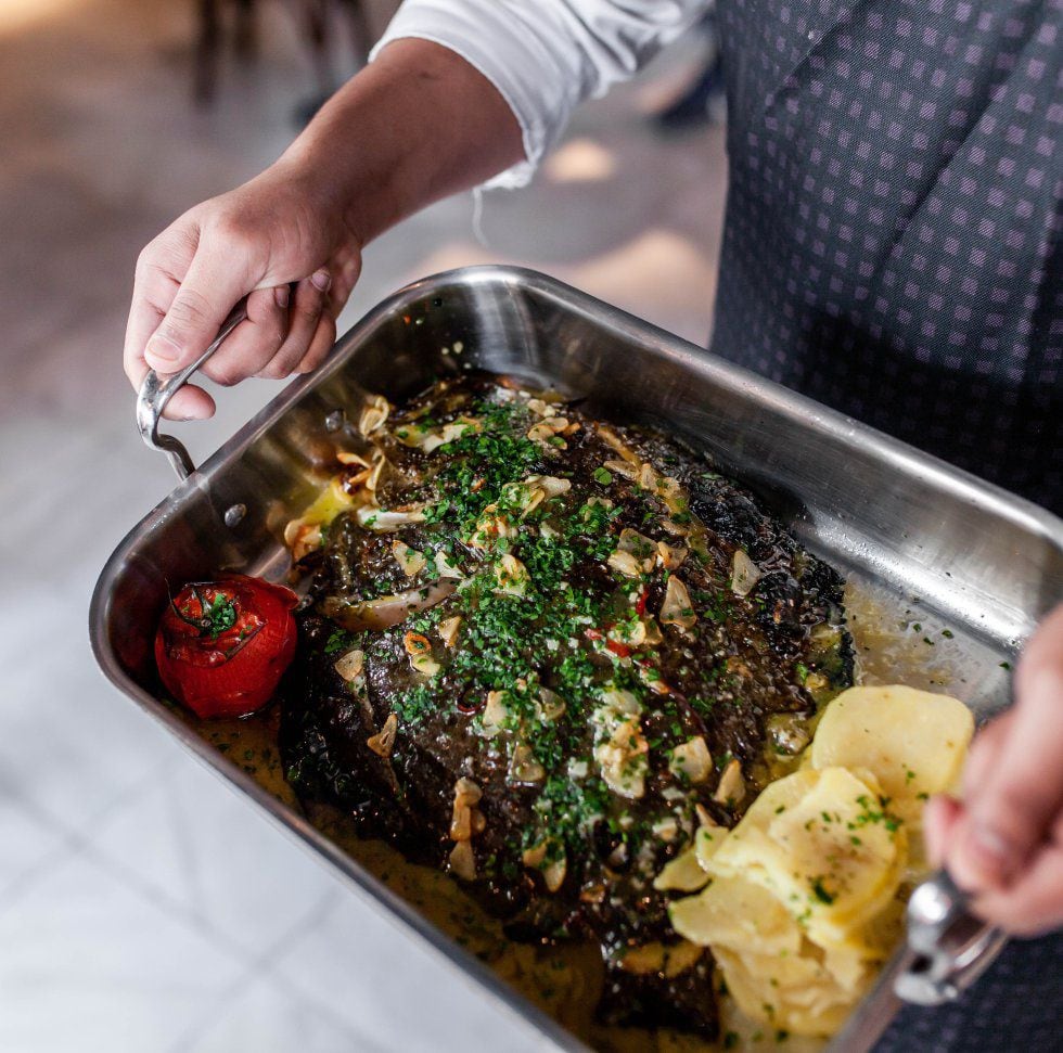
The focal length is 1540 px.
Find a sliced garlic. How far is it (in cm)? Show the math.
Location: (387, 517)
Endpoints: (357, 518), (423, 516)
Apparent size = sqrt((423 - 357)**2 + (518 - 516)**2) = 66 px
Physical size ~ 2.8 cm
Depth = focal length * physical size / apparent size = 1540 * 2.8 / 66 = 65.3 cm
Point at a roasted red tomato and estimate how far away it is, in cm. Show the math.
Location: (226, 644)
Endpoints: (178, 700), (277, 586)
Apparent size = sqrt((277 - 178)**2 + (700 - 586)**2) = 151 px
Physical size ~ 5.9 cm
Depth = focal length * physical size / apparent size = 1540 * 5.9 / 151 = 60.2 cm
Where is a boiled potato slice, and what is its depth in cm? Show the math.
Location: (818, 850)
Endpoints: (742, 820), (898, 881)
Apparent size = sqrt((898 - 742)**2 + (881 - 820)**2) = 168 px
Physical size ~ 5.6 cm
Depth = focal length * physical size / apparent size = 1540 * 5.6 / 168 = 51.3 cm
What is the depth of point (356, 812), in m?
0.58
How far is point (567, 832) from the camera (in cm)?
55.2
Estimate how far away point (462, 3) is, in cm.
68.2
